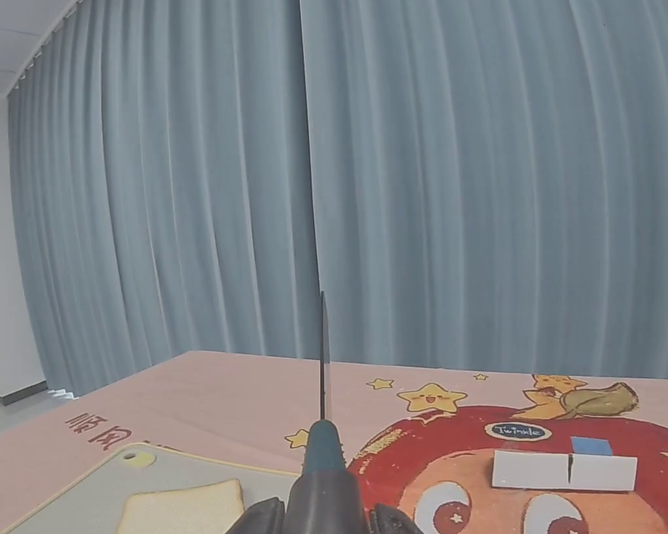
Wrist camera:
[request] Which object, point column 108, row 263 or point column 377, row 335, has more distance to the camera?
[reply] point column 108, row 263
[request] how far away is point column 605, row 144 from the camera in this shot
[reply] 72 cm
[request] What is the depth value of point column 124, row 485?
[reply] 24 cm
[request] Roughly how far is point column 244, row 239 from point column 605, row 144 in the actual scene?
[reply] 115 cm
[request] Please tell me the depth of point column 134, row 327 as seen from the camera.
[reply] 162 cm
